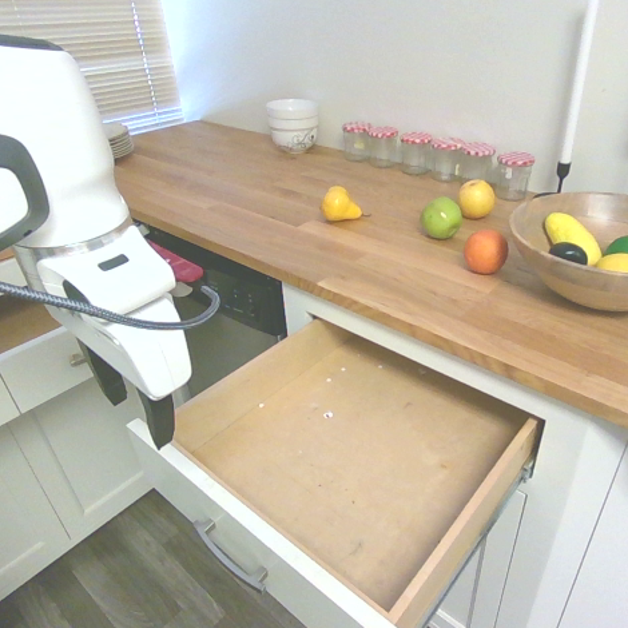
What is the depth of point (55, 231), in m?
0.37
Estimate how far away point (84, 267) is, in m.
0.38
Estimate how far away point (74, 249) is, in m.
0.38
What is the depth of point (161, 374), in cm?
40.2
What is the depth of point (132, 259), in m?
0.40
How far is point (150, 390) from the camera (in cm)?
40.3
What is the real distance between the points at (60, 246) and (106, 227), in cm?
3.4
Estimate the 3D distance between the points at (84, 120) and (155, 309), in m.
0.14
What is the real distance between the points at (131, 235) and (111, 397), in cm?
21.0
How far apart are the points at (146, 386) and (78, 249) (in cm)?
11.5
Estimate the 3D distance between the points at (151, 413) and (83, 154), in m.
0.23
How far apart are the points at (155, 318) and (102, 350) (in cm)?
9.4
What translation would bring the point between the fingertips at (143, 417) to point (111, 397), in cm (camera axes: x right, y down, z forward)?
-3.7, -1.9, 0.9
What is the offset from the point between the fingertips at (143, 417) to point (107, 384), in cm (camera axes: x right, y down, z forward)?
-3.7, -3.4, 0.0
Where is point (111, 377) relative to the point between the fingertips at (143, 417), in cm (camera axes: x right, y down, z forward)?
-3.3, -4.1, 0.1
